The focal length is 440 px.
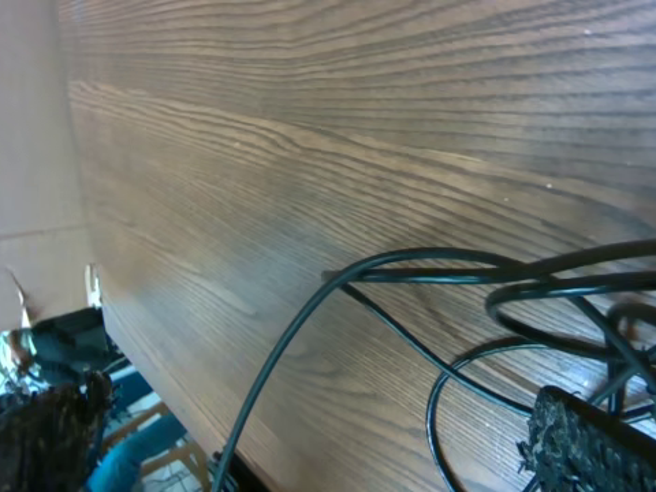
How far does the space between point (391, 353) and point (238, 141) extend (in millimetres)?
196

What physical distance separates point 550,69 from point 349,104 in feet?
0.359

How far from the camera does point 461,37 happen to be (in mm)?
199

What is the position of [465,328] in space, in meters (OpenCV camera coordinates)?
(0.072, 0.043, 0.234)

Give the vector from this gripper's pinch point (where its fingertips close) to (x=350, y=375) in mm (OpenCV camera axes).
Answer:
(18, 56, 217)

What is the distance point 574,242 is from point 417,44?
117mm

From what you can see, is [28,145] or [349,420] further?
[28,145]

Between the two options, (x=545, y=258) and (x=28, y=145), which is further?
(x=28, y=145)

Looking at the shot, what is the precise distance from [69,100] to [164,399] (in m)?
0.457

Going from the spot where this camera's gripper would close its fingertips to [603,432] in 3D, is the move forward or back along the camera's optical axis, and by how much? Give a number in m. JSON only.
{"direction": "back", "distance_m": 0.022}

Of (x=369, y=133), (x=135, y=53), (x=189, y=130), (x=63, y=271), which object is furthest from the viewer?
(x=63, y=271)

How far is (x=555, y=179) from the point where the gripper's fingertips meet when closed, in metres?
0.146

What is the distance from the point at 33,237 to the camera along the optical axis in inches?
26.23

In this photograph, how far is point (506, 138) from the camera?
0.642ft

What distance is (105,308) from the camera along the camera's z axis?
0.747m

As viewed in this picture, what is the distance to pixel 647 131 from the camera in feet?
0.523

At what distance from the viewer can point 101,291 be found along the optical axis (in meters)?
0.745

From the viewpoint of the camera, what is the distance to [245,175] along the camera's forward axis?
0.348 metres

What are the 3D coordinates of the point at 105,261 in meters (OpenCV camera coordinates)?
(-0.347, 0.025, 0.683)

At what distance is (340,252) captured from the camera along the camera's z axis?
11.40 inches

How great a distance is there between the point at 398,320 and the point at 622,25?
0.176 metres

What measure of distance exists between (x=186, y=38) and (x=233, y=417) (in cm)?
37.4

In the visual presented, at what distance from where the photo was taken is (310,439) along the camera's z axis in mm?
370

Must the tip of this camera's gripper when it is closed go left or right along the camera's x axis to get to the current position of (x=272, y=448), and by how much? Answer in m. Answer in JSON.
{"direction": "left", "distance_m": 0.051}

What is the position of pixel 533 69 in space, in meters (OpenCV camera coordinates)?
(0.084, -0.072, 0.181)

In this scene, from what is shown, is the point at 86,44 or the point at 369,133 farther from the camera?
the point at 86,44

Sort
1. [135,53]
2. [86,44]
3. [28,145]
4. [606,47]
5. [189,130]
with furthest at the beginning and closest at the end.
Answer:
[28,145] > [86,44] > [135,53] > [189,130] > [606,47]
